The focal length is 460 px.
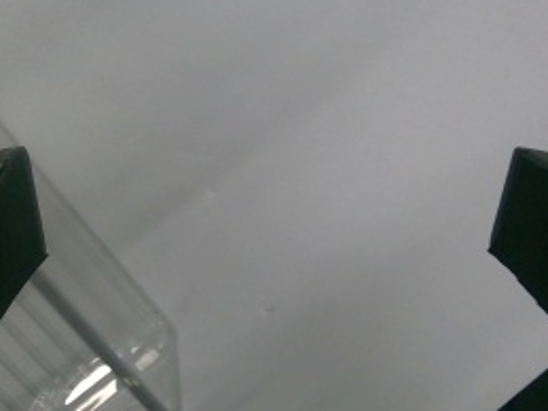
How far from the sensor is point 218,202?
0.187 metres

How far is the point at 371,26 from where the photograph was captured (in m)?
0.191

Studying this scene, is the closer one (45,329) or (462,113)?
(45,329)

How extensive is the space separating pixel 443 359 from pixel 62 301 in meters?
0.172

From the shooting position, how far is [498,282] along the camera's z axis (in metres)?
0.222

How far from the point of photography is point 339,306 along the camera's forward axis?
0.674ft

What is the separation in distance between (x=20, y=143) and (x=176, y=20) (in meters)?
0.075

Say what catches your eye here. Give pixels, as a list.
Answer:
- long clear plastic tray (106, 361)

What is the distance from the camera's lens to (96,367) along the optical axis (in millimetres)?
184

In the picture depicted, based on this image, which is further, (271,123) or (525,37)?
(525,37)

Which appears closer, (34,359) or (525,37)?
(34,359)

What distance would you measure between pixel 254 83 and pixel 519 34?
0.399ft

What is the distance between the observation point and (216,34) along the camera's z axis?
0.580 feet

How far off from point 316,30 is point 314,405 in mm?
162

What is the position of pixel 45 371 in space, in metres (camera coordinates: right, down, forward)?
(-0.092, 0.067, 0.180)

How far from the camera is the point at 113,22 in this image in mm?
167

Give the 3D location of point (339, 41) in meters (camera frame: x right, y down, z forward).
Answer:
(0.027, -0.067, 0.189)

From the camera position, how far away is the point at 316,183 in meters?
0.195
